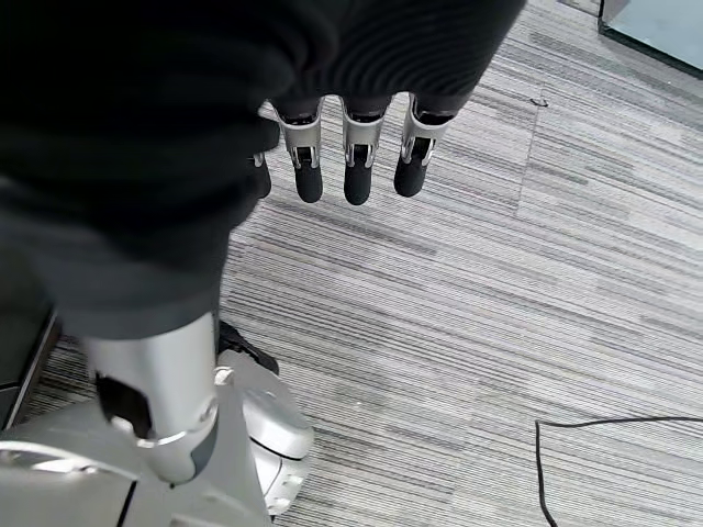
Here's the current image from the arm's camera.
camera-to-spot at pixel 516,168 distance (centimetres) = 63
measured depth of the spot at pixel 579,265 (centimetres) = 62
sensor-to-spot at pixel 575,126 distance (centimetres) = 66
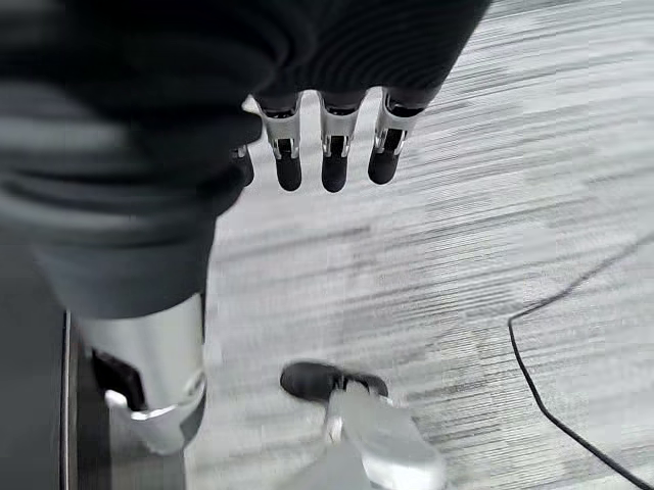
camera-to-spot at pixel 200,438 distance (centimetres) = 57
measured depth of the spot at pixel 585,15 (centimetres) = 66
sensor-to-spot at pixel 235,342 distance (centimetres) = 60
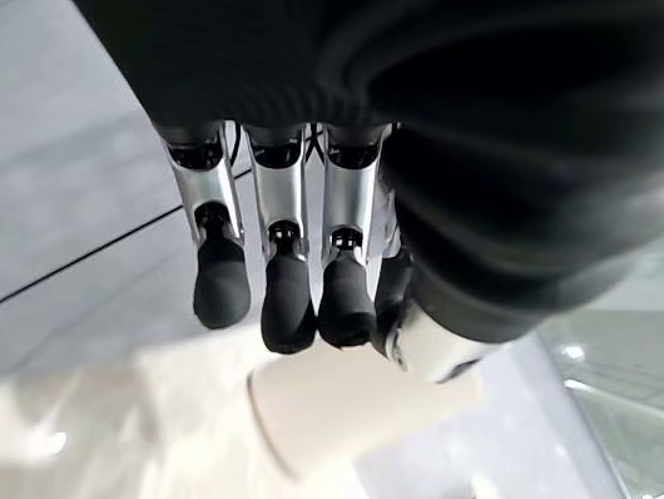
camera-to-spot at pixel 503,262 distance (centimetres) = 7
measured depth of the spot at pixel 350,99 (centimetres) = 6
sensor-to-spot at pixel 470,362 distance (centimetres) = 12
